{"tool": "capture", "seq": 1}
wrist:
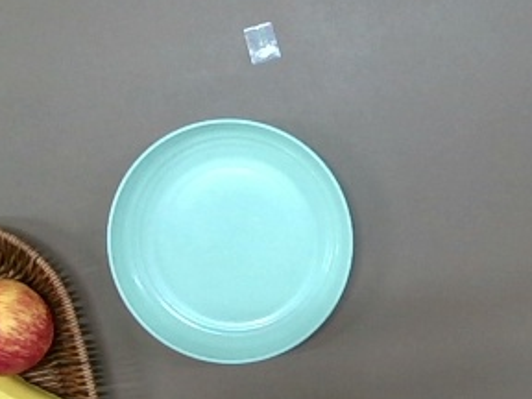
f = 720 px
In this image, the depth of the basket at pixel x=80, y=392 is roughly 605mm.
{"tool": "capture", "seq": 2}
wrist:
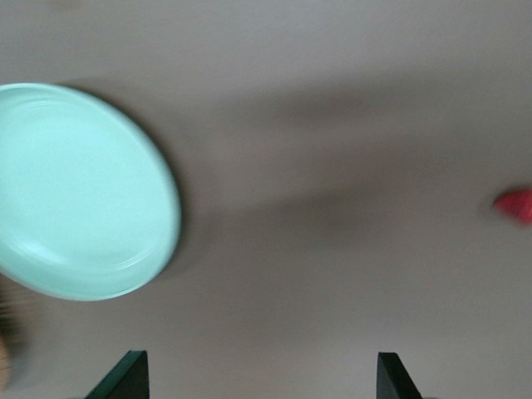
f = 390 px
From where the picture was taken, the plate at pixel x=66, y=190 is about 356mm away.
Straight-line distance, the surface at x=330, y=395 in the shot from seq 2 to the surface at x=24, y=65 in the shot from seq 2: 434mm.
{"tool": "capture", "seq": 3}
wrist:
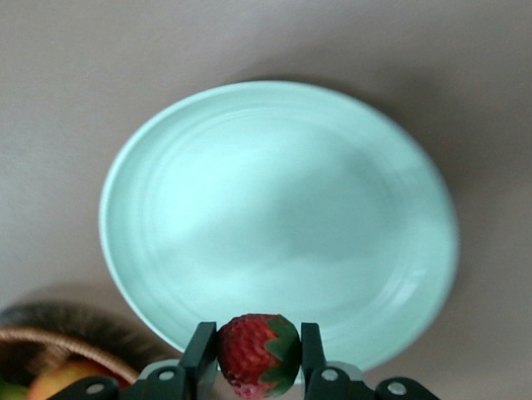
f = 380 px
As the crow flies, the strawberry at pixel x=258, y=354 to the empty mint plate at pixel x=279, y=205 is 101mm.
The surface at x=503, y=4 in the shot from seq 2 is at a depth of 263mm.
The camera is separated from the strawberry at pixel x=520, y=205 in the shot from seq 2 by 299mm.
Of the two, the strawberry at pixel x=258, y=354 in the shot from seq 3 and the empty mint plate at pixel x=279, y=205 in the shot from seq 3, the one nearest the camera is the strawberry.
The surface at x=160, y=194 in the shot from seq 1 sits 598mm from the camera.
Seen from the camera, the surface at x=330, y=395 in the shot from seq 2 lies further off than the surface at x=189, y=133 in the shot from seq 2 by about 96mm.
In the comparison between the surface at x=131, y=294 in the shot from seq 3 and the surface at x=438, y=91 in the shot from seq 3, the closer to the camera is the surface at x=438, y=91 in the shot from seq 3.
